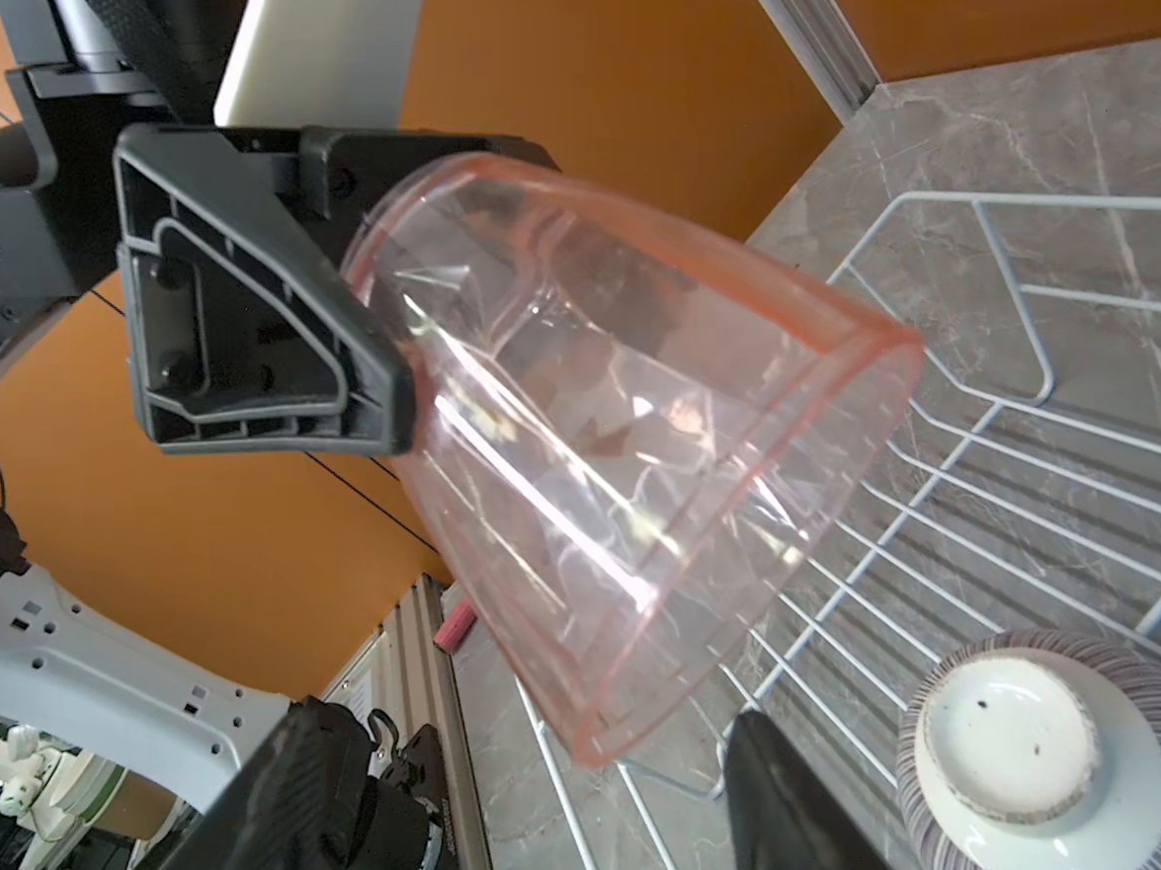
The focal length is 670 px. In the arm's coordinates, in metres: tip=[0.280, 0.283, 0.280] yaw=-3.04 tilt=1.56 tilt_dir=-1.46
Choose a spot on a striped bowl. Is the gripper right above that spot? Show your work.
Striped bowl: pixel (1106, 817)
Spot straight below the gripper: (571, 775)
Error right in the picture ≈ 0.049 m
Error up in the picture ≈ 0.052 m (as if seen from straight overhead; perspective puts the point's pixel below the landing spot)
Picture right, in the arm's axes = (cos(yaw), sin(yaw)) = (cos(-3.04), sin(-3.04)) = (-0.995, -0.101)
Picture up, in the arm's axes = (-sin(yaw), cos(yaw)) = (0.101, -0.995)
Move = error right × picture right + error up × picture up = 0.049 × (-0.995, -0.101) + 0.052 × (0.101, -0.995) = (-0.044, -0.057) m
Target = tip + move = (0.280, 0.283) + (-0.044, -0.057) = (0.236, 0.226) m
Length of the move = √((-0.044)² + (-0.057)²) = 0.072 m
Lined up (within 0.02 m)? 0.072 ≥ 0.02, so no
